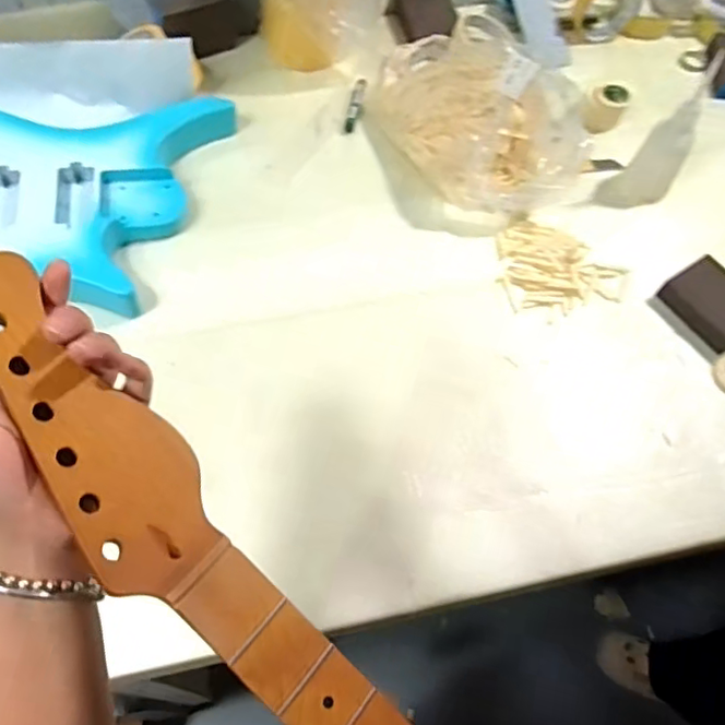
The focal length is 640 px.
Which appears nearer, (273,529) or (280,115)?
(273,529)

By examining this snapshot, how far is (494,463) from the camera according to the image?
0.637 m

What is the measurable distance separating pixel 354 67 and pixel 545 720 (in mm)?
1121

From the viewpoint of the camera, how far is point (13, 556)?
0.916 ft

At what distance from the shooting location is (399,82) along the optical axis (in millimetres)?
849

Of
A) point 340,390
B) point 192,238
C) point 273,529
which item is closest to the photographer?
point 273,529

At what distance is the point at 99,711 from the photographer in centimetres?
30.7

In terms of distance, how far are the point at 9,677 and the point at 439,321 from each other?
0.530 m

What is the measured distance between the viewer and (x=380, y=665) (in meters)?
1.147

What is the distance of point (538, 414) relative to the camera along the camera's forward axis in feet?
2.203

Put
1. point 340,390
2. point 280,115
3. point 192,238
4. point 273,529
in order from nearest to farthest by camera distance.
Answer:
point 273,529, point 340,390, point 192,238, point 280,115

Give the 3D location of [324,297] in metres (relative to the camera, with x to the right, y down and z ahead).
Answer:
(-0.044, -0.066, 0.723)

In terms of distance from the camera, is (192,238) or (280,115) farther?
(280,115)

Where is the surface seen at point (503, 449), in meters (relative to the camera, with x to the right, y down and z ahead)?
(0.140, 0.091, 0.647)

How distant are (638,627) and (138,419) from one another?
1307 mm

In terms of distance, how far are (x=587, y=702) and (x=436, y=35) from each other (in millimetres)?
1118

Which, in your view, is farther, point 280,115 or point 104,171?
point 280,115

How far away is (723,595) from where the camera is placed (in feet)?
4.181

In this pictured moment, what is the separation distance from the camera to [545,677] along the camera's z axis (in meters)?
1.158

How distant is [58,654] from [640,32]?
3.447 ft

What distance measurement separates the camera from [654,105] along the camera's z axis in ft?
3.027

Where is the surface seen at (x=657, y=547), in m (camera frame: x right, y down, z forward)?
(0.276, 0.177, 0.603)

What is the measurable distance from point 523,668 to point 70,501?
111.7 cm
